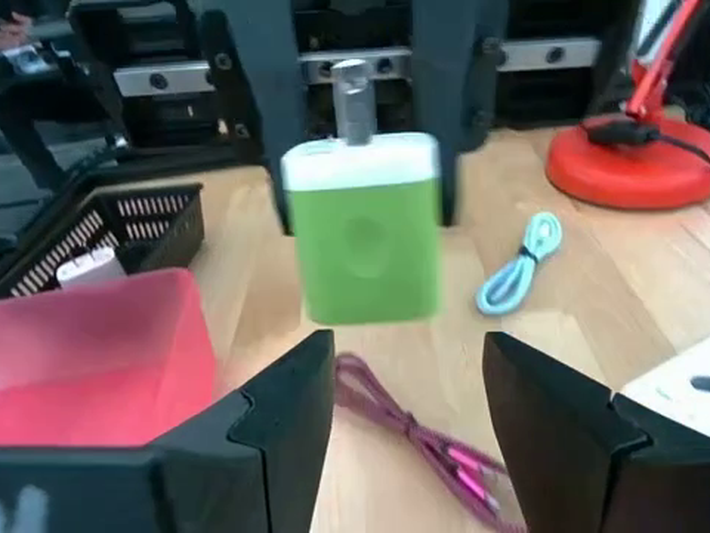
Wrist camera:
Query: Estimate the camera's range to the point at (107, 262).
Result: Roughly 376 millimetres.
Query: Depth estimate for the adapter at pixel (366, 222), please.
Result: Roughly 103 millimetres.
Query: Find the depth of the point at (502, 393).
Result: Roughly 91 millimetres.
Query: What is the depth value of the point at (144, 77)?
Result: Roughly 173 millimetres.
Query: From where this photo was taken, how far away is the point at (330, 206)?
Result: Roughly 102 millimetres.
Query: camera to the point at (230, 243) distance pls
Result: Roughly 460 millimetres.
Query: Which of the point at (585, 24) and the point at (645, 139) is at the greater distance from the camera?
Result: The point at (645, 139).
